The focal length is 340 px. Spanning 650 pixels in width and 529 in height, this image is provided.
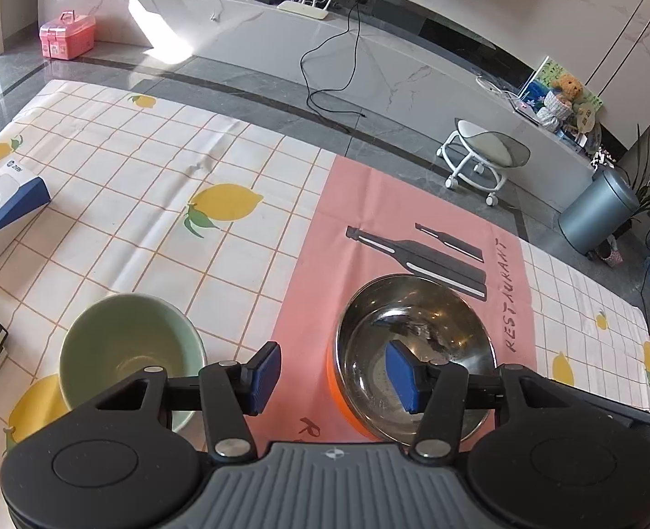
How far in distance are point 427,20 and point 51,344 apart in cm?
163.8

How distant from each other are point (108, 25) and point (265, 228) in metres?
1.746

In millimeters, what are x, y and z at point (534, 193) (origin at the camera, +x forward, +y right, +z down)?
(1407, 1014, -348)

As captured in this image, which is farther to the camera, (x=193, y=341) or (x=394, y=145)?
(x=394, y=145)

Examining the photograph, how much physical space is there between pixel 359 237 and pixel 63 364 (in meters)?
0.289

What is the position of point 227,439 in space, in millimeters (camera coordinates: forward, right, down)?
(62, -20, 36)

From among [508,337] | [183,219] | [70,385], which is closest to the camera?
[70,385]

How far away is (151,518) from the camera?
3.7cm

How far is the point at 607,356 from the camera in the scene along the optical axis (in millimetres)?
379

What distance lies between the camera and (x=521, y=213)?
1.287m

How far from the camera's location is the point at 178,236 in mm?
288

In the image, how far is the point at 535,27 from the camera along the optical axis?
3.308ft

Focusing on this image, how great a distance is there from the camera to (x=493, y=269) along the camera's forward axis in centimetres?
38.9

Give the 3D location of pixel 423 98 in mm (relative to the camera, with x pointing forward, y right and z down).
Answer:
(1233, 397, -678)

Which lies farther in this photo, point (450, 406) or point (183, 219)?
point (183, 219)

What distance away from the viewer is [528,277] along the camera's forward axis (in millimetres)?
408

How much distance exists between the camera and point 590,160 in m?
1.263

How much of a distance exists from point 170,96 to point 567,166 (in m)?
1.709

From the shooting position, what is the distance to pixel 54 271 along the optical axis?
231 millimetres

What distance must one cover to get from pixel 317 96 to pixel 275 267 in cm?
120.6

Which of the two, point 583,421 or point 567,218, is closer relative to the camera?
point 583,421

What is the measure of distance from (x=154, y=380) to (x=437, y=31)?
1643 millimetres

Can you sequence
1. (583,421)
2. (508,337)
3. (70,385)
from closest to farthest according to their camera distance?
1. (583,421)
2. (70,385)
3. (508,337)
